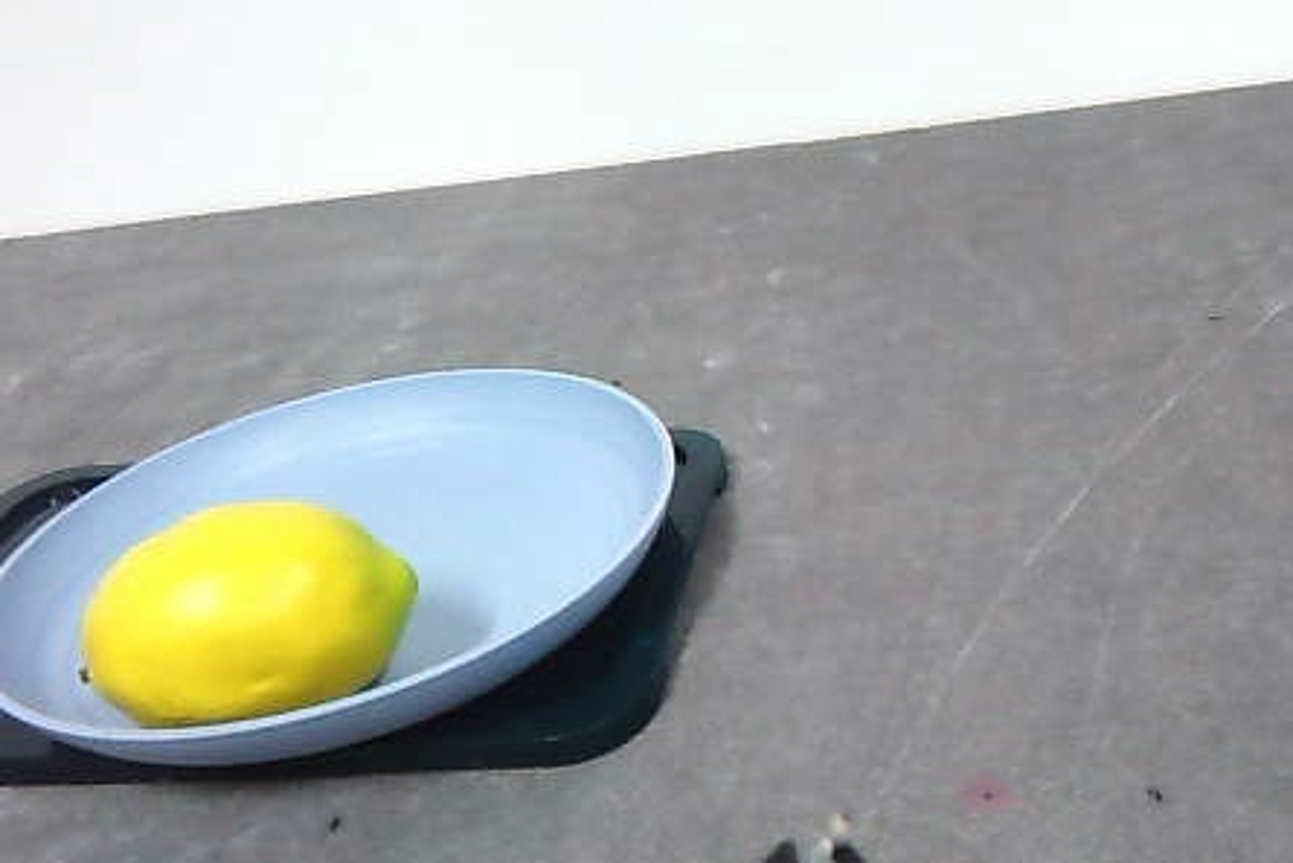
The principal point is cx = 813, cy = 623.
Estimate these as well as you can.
Operator: camera frame is x right, y up, z backward. where is the lemon, in cm?
Robot: (-13.5, 0.3, -31.5)
